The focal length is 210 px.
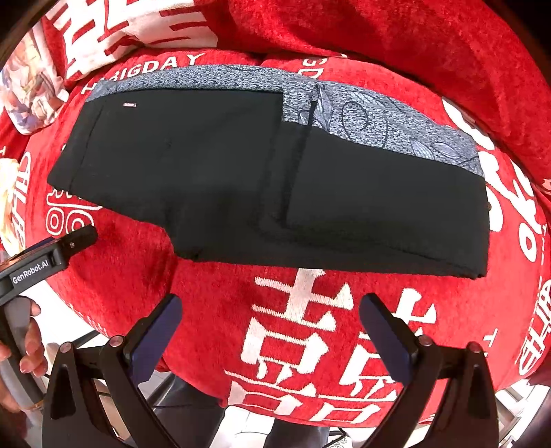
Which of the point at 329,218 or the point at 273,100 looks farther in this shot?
the point at 273,100

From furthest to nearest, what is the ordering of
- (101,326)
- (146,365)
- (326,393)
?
1. (101,326)
2. (326,393)
3. (146,365)

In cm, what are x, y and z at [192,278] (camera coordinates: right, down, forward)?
(-8.1, 4.5, 20.6)

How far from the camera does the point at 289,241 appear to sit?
0.532ft

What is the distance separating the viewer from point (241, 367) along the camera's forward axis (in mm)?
192

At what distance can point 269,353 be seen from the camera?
7.33 inches

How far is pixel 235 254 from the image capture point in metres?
0.178

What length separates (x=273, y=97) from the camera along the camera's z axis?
0.614ft

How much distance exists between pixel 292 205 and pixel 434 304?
0.619ft

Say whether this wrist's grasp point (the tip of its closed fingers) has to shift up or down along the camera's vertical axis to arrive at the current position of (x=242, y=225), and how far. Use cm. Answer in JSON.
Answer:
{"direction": "up", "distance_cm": 4.5}

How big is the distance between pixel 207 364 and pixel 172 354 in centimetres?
5.4

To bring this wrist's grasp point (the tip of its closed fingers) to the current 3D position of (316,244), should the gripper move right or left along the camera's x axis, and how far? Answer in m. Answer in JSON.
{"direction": "right", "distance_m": 0.034}

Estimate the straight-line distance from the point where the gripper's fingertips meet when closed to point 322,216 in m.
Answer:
0.065

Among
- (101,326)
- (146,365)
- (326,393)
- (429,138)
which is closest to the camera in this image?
(146,365)

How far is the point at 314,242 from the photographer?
16.0 centimetres

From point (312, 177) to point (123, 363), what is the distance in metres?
0.157

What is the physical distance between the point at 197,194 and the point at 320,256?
0.125 meters

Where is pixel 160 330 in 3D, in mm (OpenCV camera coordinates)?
(-52, 45, 84)

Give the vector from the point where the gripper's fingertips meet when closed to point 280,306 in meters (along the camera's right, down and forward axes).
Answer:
(0.008, 0.028, 0.056)

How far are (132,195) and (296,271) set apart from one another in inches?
7.51

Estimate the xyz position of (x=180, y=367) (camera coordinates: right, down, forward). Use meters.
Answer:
(-0.115, 0.169, 0.216)

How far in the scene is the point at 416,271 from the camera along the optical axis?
0.531 ft

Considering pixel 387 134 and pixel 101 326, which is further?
pixel 101 326

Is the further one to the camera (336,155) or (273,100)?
(273,100)

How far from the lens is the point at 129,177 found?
0.635ft

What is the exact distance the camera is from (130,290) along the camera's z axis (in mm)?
217

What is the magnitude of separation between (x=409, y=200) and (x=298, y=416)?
27.3 centimetres
